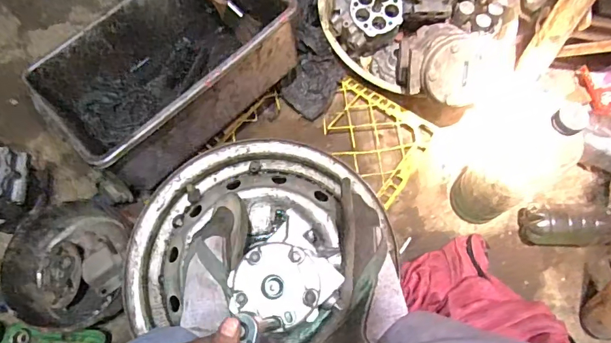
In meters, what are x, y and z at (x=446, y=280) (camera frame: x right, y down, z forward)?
(0.221, 0.170, 0.682)

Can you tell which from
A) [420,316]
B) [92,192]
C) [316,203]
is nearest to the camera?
[420,316]

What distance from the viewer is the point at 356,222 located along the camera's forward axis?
0.52 metres

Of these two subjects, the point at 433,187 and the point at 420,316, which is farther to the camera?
the point at 433,187

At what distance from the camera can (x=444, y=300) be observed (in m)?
0.66

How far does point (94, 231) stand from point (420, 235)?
556 mm

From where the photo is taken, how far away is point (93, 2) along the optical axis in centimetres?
90.9

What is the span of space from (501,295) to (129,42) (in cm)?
76.7

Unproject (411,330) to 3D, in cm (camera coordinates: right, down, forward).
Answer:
(11.9, 17.9, 48.8)

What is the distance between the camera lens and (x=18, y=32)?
0.88 meters

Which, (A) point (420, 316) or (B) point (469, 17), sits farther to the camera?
(B) point (469, 17)

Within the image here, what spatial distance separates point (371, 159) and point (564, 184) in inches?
13.75

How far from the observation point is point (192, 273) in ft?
1.65

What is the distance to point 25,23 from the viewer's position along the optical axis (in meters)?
0.88

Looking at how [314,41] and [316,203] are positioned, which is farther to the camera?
[314,41]

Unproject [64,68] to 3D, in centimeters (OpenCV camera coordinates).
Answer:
(-41.1, -17.6, 75.4)

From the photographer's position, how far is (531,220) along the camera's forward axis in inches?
27.55

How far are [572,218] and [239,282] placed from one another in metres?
0.54

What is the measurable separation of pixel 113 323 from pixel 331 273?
0.41 meters

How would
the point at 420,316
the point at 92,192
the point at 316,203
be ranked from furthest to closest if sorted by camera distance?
1. the point at 92,192
2. the point at 316,203
3. the point at 420,316

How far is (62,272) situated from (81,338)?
10.5 centimetres

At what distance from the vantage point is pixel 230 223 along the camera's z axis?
20.70 inches

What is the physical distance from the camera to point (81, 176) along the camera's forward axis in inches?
30.54
